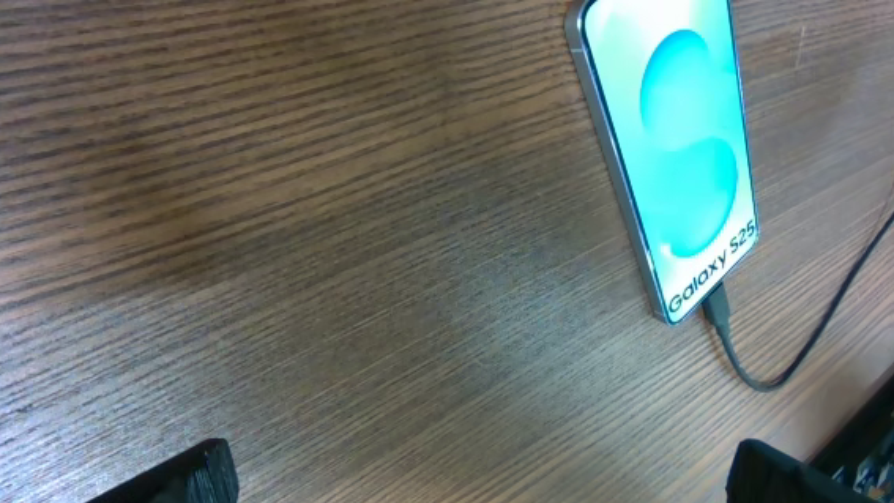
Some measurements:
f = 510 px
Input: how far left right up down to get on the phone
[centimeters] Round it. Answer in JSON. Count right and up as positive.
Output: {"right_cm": 6, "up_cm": 7}
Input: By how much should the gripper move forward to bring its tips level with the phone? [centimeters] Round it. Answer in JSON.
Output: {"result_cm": 12}
